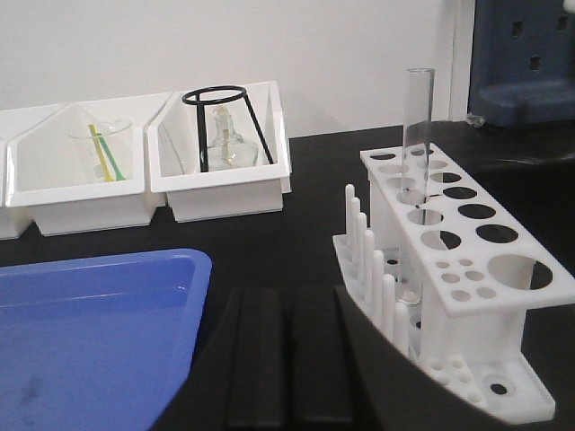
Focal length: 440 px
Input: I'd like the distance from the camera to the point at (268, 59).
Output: Roughly 720 millimeters.
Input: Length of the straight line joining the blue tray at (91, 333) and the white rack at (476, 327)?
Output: I'd say 297 millimeters.
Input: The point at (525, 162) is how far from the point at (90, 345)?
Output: About 535 millimeters apart.
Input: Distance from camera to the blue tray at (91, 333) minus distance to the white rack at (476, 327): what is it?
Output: 109 millimeters farther.
